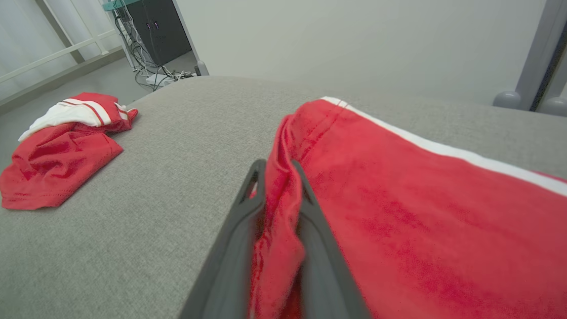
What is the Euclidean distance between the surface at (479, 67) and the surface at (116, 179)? approximately 60.9 centimeters
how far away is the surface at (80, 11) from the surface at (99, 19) approximately 14.4 centimeters
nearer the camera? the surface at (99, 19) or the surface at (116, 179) the surface at (116, 179)
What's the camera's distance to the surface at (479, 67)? approximately 45.1 centimeters
